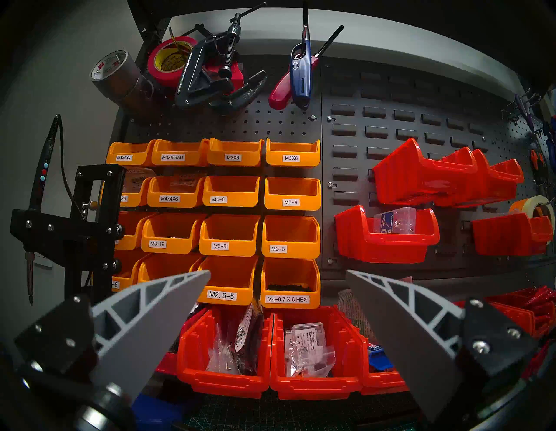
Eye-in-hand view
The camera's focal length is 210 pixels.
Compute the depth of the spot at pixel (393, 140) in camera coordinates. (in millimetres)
438mm
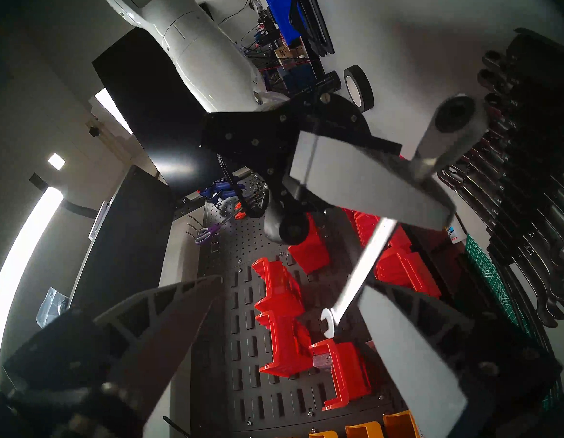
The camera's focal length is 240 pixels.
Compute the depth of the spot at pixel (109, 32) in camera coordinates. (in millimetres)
1716mm
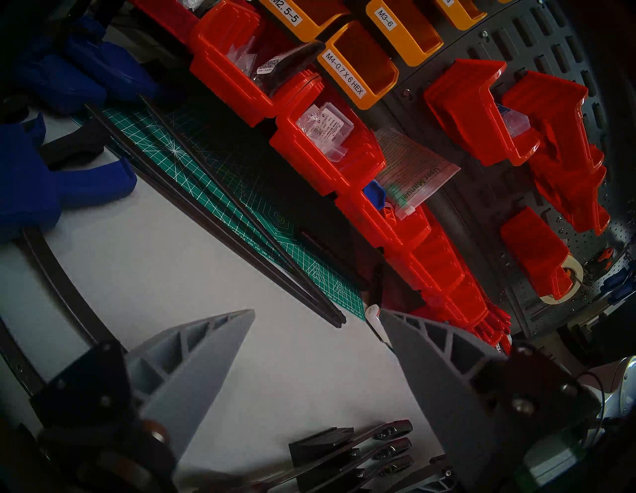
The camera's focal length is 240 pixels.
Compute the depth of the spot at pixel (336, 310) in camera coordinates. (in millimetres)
306mm
